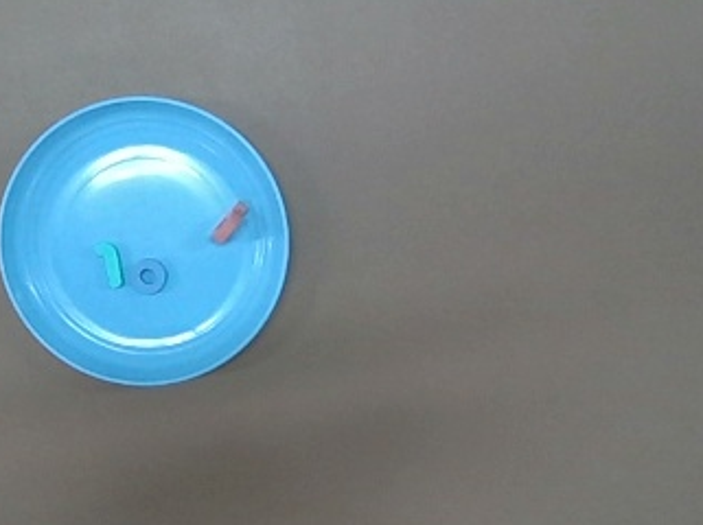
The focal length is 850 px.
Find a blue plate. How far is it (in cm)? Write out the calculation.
Pixel: (121, 278)
Edges: (143, 97), (143, 383)
Size in the image = 383 - 97 = 286 px
True size: about 19.7 cm
Distance from the camera = focal length * true size / size in the image = 850 * 19.7 / 286 = 58.5 cm
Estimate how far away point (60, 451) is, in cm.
62.0
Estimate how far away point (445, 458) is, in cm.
63.1
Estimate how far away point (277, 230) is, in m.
0.584
